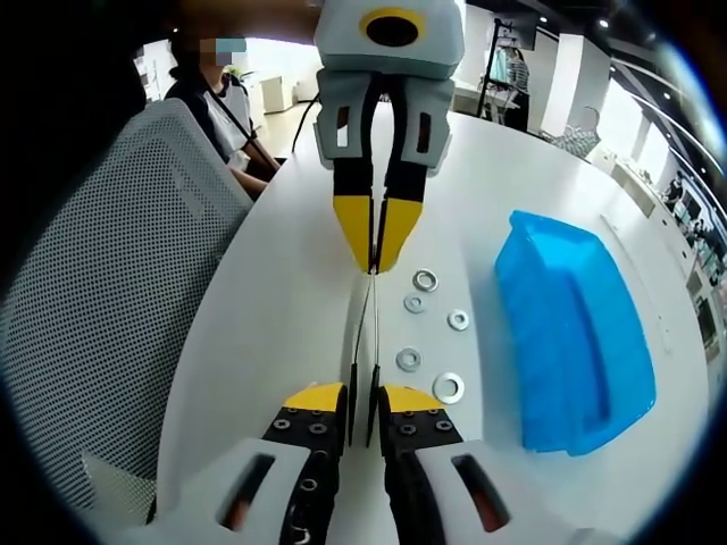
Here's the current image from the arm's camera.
### From this vantage point, how far off is the point at (385, 140)?
35.0 cm

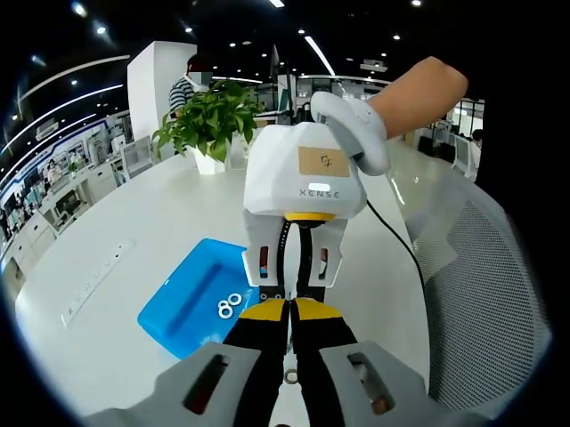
### From this vantage point, how far off is the point at (280, 271)?
15.4 cm

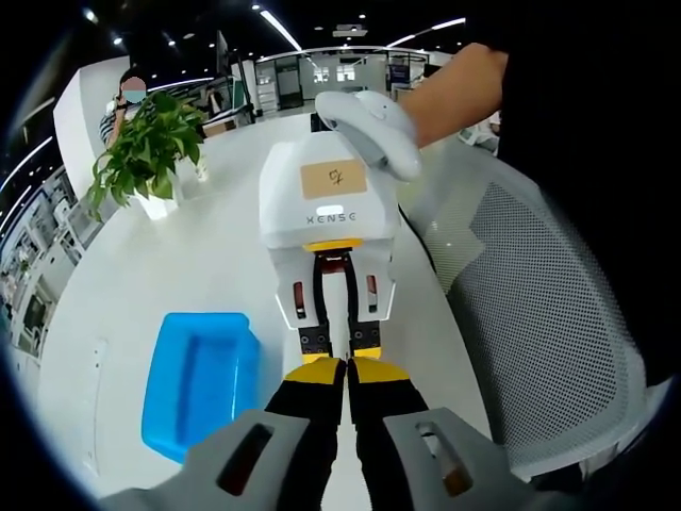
### From this vantage point, how far off is the point at (183, 260)?
34.6 cm

